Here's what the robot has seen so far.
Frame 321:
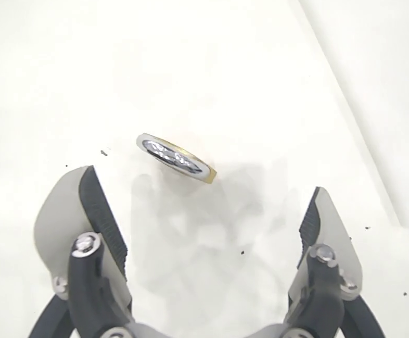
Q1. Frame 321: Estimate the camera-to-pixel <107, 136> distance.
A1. 6.7 inches

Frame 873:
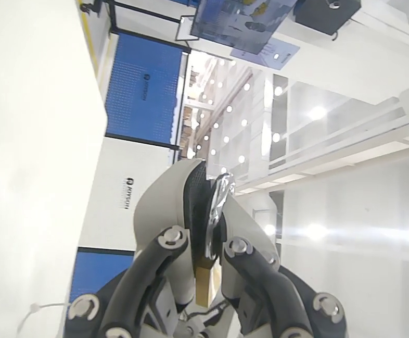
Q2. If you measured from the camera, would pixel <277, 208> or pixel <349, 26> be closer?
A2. pixel <349, 26>

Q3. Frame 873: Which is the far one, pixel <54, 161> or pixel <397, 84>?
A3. pixel <397, 84>

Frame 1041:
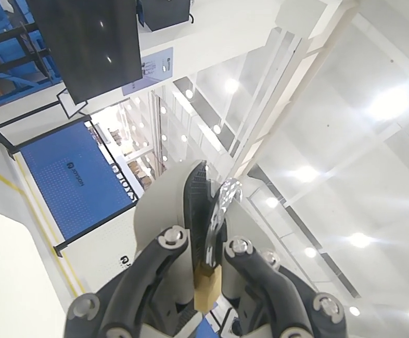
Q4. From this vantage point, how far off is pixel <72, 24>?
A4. 78.8 inches

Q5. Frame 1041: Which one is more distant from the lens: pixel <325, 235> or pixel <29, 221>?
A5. pixel <325, 235>

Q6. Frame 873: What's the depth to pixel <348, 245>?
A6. 271.0 inches

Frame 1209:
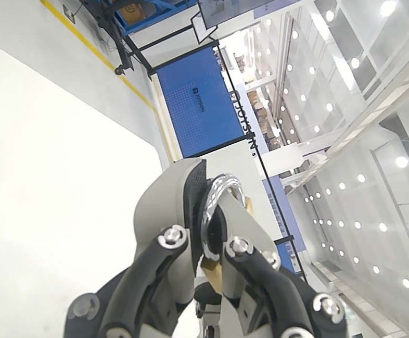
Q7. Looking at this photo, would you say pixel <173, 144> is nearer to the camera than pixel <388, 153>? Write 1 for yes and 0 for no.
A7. 1

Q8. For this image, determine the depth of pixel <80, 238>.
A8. 14.0 inches

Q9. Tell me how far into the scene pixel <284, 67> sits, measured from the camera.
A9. 335.6 inches

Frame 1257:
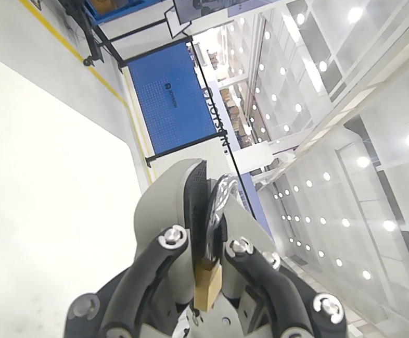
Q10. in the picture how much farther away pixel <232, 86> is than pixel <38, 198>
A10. 338.9 inches

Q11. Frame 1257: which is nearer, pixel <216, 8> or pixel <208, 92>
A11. pixel <216, 8>

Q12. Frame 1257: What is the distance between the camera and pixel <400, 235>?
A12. 274.0 inches

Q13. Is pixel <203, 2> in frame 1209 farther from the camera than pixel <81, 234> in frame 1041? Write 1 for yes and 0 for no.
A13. 0

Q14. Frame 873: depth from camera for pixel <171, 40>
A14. 138.6 inches

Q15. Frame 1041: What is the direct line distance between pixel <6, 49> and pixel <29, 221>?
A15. 66.0 inches

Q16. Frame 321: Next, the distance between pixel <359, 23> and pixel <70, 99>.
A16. 7.9 inches

